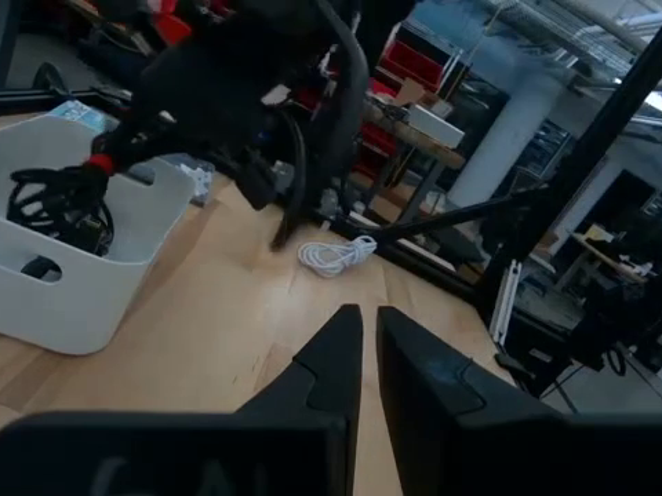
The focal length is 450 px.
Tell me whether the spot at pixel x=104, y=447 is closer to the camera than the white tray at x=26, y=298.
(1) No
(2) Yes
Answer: (2)
